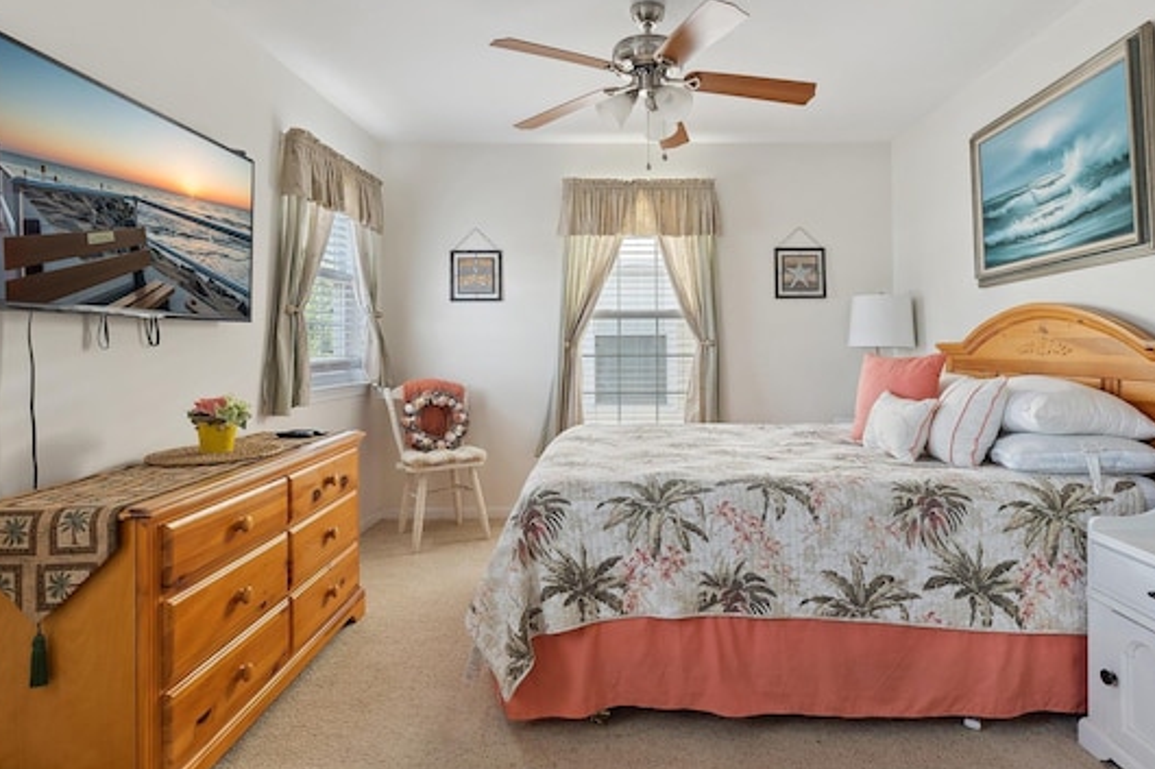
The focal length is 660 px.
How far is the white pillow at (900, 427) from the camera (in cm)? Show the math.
Endpoints: (926, 398), (907, 462)
True size ≈ 26.3 cm
Size in pixels = √((926 - 907)² + (462 - 398)²) = 67 px
Depth = focal length × true size / size in pixels = 660 × 26.3 / 67 = 259.1 cm
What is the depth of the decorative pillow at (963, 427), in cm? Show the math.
Endpoints: (968, 377), (968, 468)
True size ≈ 33.3 cm
Size in pixels = 468 - 377 = 91 px
Depth = focal length × true size / size in pixels = 660 × 33.3 / 91 = 241.5 cm
